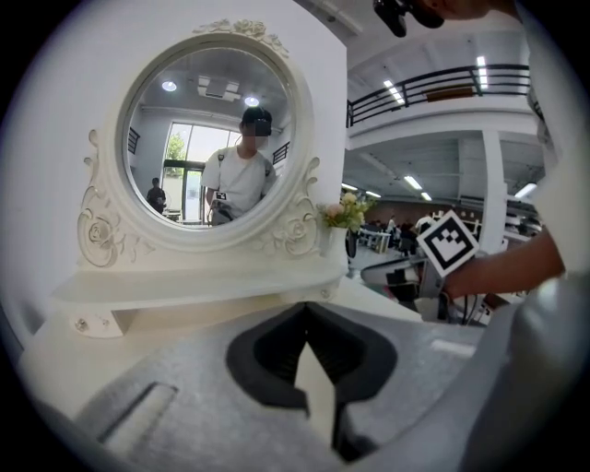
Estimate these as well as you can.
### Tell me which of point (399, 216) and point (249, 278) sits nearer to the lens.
Point (249, 278)

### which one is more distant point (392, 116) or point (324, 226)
Point (392, 116)

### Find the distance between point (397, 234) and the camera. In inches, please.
182.4 inches

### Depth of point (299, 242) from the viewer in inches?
16.5 inches

